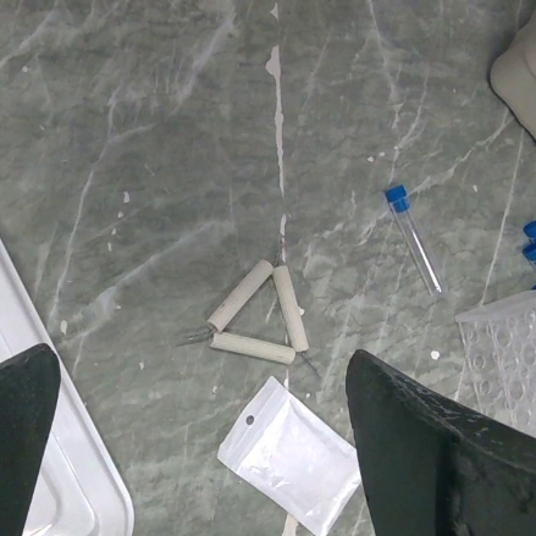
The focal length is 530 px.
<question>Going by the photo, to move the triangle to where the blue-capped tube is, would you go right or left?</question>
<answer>right</answer>
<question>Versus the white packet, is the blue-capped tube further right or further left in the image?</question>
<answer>right</answer>
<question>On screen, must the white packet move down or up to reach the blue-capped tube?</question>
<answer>up</answer>
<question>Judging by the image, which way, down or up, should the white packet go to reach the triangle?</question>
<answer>up</answer>
